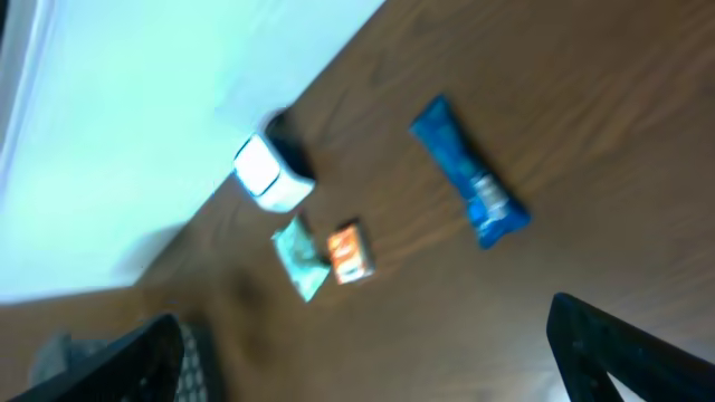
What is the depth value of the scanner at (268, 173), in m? 0.583 m
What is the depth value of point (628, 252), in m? 0.346 m
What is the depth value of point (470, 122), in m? 0.448 m
